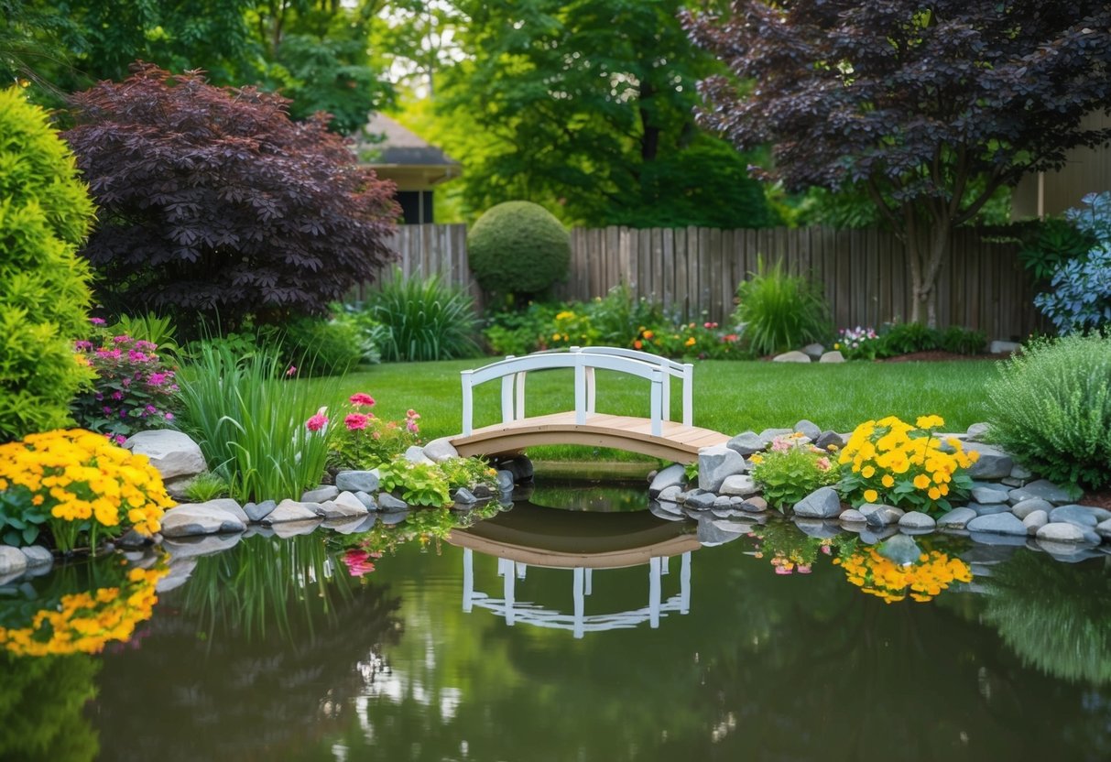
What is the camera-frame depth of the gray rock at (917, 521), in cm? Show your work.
Edge pixels: (898, 520), (935, 522)
Real size across the view ≈ 25.2 cm
Size in pixels = √((935 − 898)² + (522 − 520)²) = 37 px
Focal length ≈ 1220 px
Depth = focal length × real size / size in pixels = 1220 × 25.2 / 37 = 830.9 cm
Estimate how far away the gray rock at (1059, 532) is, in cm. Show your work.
Edge pixels: (1036, 531), (1084, 534)
Real size across the view ≈ 30.7 cm
Size in pixels = √((1084 − 1036)² + (534 − 531)²) = 48 px
Depth = focal length × real size / size in pixels = 1220 × 30.7 / 48 = 780.3 cm
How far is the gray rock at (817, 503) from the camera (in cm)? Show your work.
Edge pixels: (792, 507), (841, 507)
Real size across the view ≈ 33.8 cm
Size in pixels = 841 − 792 = 49 px
Depth = focal length × real size / size in pixels = 1220 × 33.8 / 49 = 841.6 cm
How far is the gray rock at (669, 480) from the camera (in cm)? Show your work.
Edge pixels: (648, 488), (685, 470)
Real size across the view ≈ 32.4 cm
Size in pixels = √((685 − 648)² + (488 − 470)²) = 41 px
Depth = focal length × real size / size in pixels = 1220 × 32.4 / 41 = 964.1 cm
